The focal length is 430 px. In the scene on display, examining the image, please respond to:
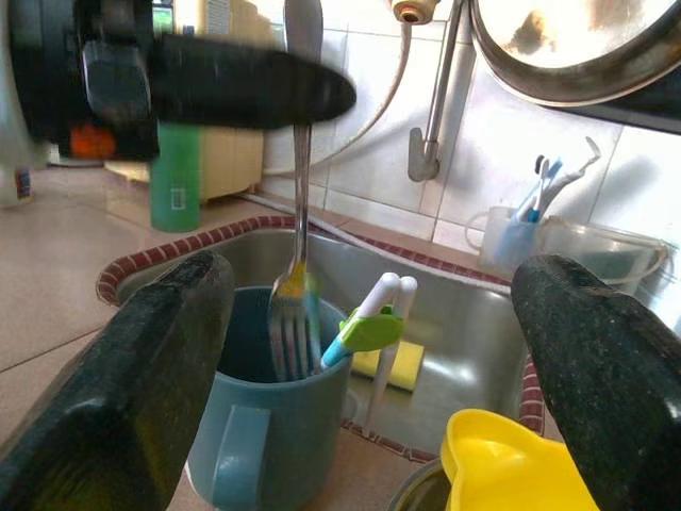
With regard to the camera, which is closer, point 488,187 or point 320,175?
point 488,187

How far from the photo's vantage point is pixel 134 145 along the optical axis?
0.477ft

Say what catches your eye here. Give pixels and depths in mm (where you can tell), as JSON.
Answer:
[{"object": "white-and-green toothbrush", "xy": [372, 320], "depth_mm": 178}, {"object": "metal fork", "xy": [299, 192]}]

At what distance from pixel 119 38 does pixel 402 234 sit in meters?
0.57

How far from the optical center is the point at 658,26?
1.312 ft

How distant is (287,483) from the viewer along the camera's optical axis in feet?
0.62

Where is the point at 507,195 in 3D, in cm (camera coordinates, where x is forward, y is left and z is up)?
(58.7, -23.0, 7.6)

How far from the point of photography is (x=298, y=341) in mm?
225

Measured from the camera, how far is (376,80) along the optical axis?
2.066 feet

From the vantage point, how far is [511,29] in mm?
480

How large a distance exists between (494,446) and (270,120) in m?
0.19

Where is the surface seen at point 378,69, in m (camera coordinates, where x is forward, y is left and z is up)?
(0.624, -0.057, 0.264)

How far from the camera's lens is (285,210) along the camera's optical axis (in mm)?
676

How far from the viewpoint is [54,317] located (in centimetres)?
34.5

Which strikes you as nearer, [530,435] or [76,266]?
[530,435]

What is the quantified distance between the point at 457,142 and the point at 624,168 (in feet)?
0.68

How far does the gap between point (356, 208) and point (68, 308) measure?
0.44 m

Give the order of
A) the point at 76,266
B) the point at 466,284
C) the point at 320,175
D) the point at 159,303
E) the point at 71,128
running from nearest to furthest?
the point at 159,303
the point at 71,128
the point at 76,266
the point at 466,284
the point at 320,175
